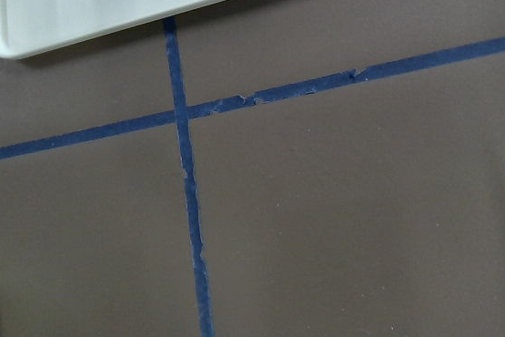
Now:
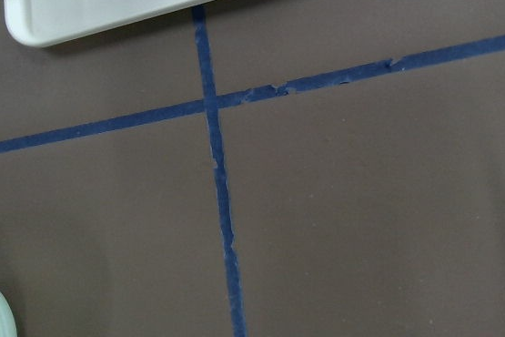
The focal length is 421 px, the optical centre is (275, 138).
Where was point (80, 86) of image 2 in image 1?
[54, 98]
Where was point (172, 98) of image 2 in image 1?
[143, 109]
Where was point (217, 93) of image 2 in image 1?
[188, 104]
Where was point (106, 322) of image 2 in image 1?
[78, 332]
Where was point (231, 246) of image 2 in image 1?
[200, 255]
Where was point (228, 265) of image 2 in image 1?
[198, 274]
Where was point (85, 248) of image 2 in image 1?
[58, 258]
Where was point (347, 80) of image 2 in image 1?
[312, 91]
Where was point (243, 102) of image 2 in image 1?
[212, 113]
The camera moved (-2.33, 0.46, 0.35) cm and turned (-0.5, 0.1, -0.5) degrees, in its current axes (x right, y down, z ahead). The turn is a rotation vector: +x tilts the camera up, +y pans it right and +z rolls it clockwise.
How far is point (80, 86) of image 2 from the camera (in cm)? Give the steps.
Same point in image 1: (54, 98)
Lens distortion: small
Without the rotation = (54, 98) rotated by (0.5, -0.1, 0.5) degrees = (53, 92)
Shift in x = 53 - 80 = -27 px
Pixels from centre = 53 - 275 = -222 px
Depth = (focal length * move right - pixels from centre * move ahead) / shift = (421 * (-2.33) - (-222) * 0.35) / (-27) = (-980.93 - (-77.7)) / (-27) = -903.23 / (-27) = 33.5 cm
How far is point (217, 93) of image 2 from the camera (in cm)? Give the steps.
Same point in image 1: (188, 104)
Lens distortion: small
Without the rotation = (188, 104) rotated by (0.5, -0.1, 0.5) degrees = (187, 100)
Shift in x = 187 - 217 = -30 px
Pixels from centre = 187 - 275 = -88 px
Depth = (focal length * move right - pixels from centre * move ahead) / shift = (421 * (-2.33) - (-88) * 0.35) / (-30) = (-980.93 - (-30.8)) / (-30) = -950.13 / (-30) = 31.7 cm
